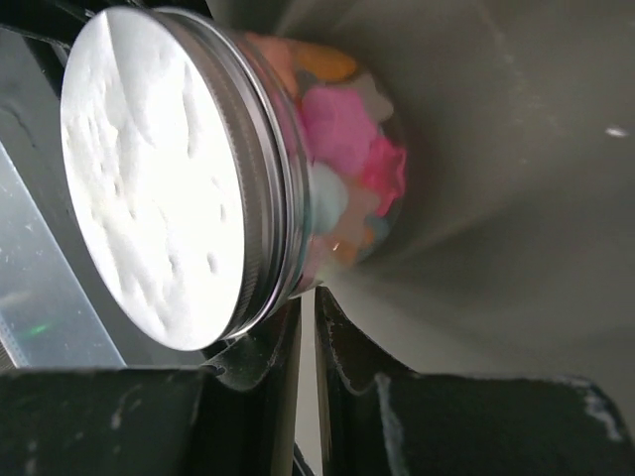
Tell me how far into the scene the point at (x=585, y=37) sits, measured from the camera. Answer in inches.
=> 3.5
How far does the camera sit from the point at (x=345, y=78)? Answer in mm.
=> 108
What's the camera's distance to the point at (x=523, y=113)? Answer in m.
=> 0.101
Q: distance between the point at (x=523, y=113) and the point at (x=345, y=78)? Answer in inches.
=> 1.9
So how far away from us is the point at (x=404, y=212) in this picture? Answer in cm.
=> 13.2
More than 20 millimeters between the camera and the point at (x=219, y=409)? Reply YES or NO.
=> YES.
